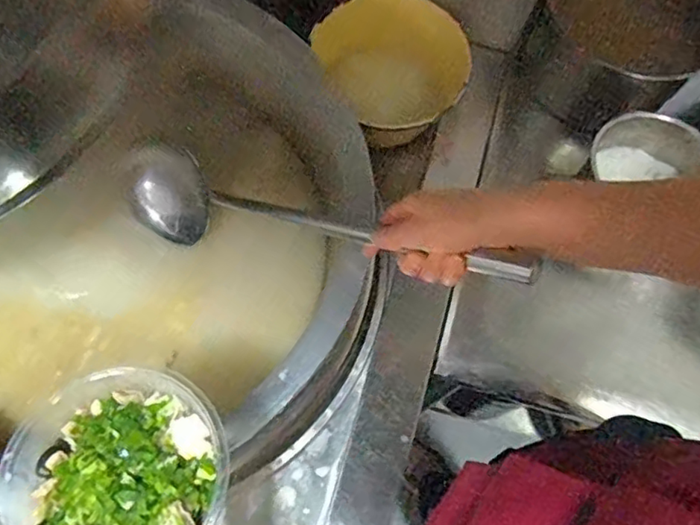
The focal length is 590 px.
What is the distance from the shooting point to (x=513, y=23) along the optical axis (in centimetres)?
82.2

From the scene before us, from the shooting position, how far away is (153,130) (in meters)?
0.717

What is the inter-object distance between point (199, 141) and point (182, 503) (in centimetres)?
43.1

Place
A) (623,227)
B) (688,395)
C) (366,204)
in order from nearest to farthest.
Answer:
(623,227) < (366,204) < (688,395)

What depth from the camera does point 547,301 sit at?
744mm

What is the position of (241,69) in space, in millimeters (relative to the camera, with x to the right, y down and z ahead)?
(-128, -227, 695)

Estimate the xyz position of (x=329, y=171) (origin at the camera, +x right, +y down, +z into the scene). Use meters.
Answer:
(-0.023, -0.102, 0.664)

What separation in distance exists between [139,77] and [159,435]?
451 millimetres

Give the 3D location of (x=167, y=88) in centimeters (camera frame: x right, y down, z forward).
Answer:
(-22.1, -21.1, 71.0)

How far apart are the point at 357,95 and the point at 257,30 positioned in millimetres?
164

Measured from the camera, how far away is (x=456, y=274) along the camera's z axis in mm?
496

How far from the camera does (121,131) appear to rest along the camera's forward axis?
0.715 metres

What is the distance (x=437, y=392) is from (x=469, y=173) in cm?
35.7

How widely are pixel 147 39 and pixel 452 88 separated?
0.385 m

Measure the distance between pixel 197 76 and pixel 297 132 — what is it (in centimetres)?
14.5

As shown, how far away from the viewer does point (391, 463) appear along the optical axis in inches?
24.82

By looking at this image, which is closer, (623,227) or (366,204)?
(623,227)

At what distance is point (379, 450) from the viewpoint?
0.634 metres

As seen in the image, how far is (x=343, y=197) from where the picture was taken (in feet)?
2.137

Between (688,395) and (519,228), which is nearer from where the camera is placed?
(519,228)

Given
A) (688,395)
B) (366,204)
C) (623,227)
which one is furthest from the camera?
(688,395)

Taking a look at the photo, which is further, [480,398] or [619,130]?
[619,130]

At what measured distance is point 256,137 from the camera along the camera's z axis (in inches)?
27.55
